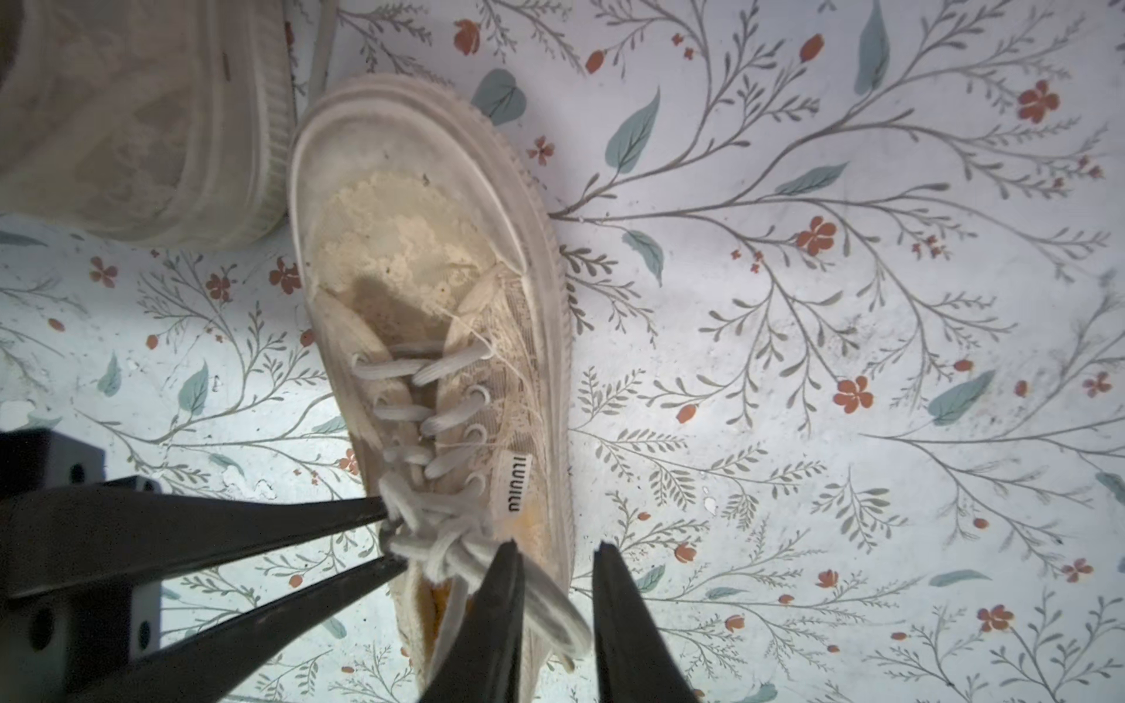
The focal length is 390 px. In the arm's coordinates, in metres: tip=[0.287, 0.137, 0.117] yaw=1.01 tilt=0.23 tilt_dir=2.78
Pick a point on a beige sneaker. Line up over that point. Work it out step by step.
Beige sneaker: at (428, 250)
Going straight down, the gripper lands at: (569, 408)
Gap right in the image ≈ -0.051 m
Gap up in the image ≈ 0.068 m
Image right, in the arm's axes = (cos(yaw), sin(yaw)) = (cos(1.01), sin(1.01)) = (0.532, 0.847)
Image up, in the arm's axes = (-sin(yaw), cos(yaw)) = (-0.847, 0.532)
Move = gap right × image right + gap up × image up = -0.051 × (0.532, 0.847) + 0.068 × (-0.847, 0.532) = (-0.085, -0.007) m
Target = tip + move = (0.287, 0.137) + (-0.085, -0.007) = (0.202, 0.130) m
Length of the move = √((-0.085)² + (-0.007)²) = 0.085 m
Lined up to begin with (within 0.02 m)? 0.085 ≥ 0.02, so no
